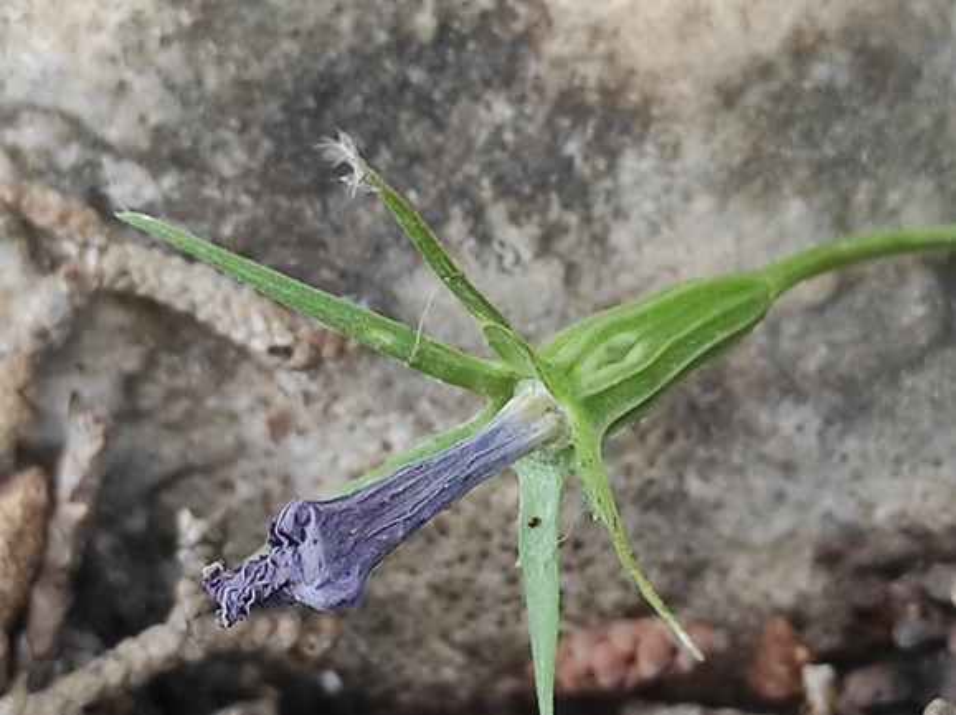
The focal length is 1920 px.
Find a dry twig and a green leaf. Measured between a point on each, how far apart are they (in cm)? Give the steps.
Dry twig: at (66, 530), depth: about 5.9 cm
Green leaf: at (342, 314), depth: about 4.8 cm
Difference in the image plane: about 1.1 cm
Depth difference = 5.9 - 4.8 = 1.1 cm
Straight-line distance = sqrt(difference in the image plane^2 + depth difference^2) = sqrt(1.1^2 + 1.1^2) = 1.6 cm
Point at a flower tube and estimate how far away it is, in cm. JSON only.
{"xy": [375, 517], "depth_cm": 4.7}
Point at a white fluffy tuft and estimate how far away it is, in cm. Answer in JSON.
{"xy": [347, 157], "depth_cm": 4.6}
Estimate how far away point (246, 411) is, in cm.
6.2
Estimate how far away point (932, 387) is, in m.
0.062
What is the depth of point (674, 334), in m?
0.054
